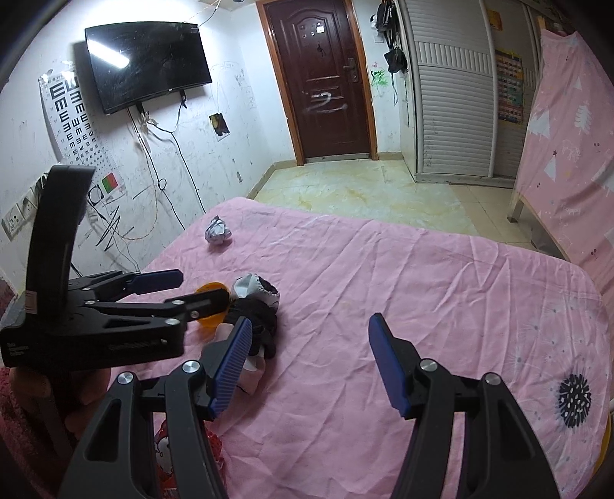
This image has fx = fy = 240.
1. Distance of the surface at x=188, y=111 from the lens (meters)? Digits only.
1.17
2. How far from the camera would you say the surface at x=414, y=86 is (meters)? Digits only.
1.26
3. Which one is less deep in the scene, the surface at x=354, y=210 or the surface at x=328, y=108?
surface at x=354, y=210
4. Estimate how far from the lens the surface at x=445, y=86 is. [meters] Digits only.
1.18
